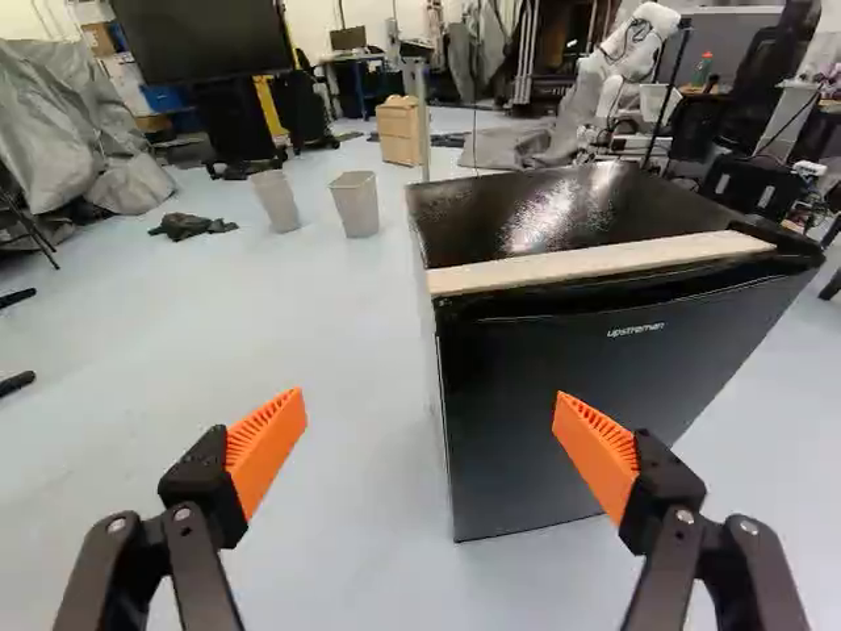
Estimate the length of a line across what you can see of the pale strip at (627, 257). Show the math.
Physical size ≈ 42.3 cm
Edge pixels: (427, 284), (762, 240)
Apparent size = √((762 − 427)² + (284 − 240)²) = 338 px
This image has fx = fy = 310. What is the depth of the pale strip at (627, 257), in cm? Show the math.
Depth = focal length × physical size ÷ apparent size = 310 × 42.3 ÷ 338 = 38.8 cm
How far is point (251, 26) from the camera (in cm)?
269.1
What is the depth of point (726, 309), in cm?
37.8
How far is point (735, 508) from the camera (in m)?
0.847
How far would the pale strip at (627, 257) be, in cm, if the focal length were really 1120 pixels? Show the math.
Depth = focal length × physical size ÷ apparent size = 1120 × 42.3 ÷ 338 = 140.2 cm
